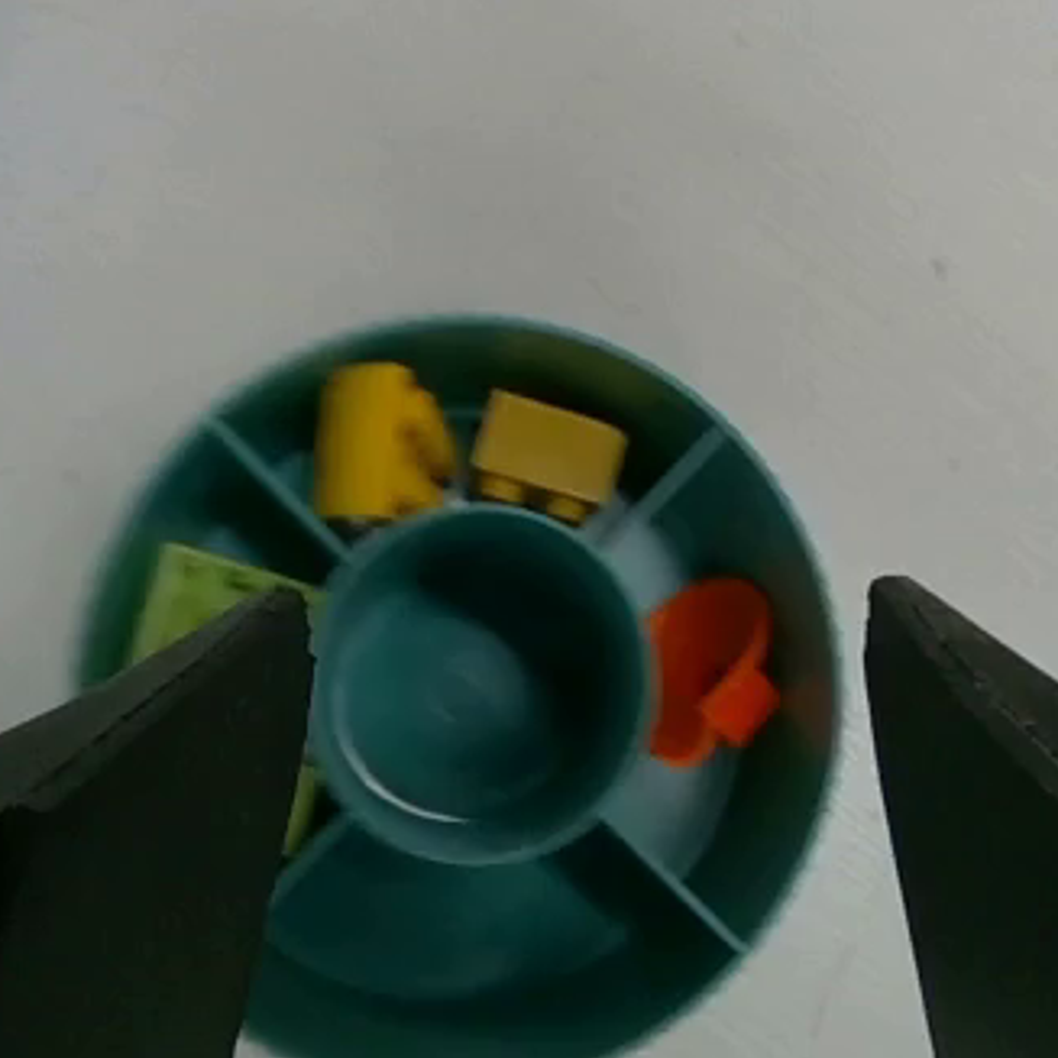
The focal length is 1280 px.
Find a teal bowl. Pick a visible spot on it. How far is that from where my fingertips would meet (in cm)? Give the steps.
Where the fingertips would meet: pixel (586, 611), depth ≈ 14.9 cm
Teal bowl: pixel (512, 897), depth ≈ 29.0 cm
Ahead = object depth − fingertip depth = 29.0 − 14.9 = 14.1 cm
Right of the fingertips ≈ -2.2 cm
Down from the fingertips ≈ 8.3 cm
Distance = √(ahead² + right² + down²) = √(14.1² + (-2.2)² + 8.3²) = 16.5 cm
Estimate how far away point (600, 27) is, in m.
0.385
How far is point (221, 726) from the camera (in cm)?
11.7
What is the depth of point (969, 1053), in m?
0.105
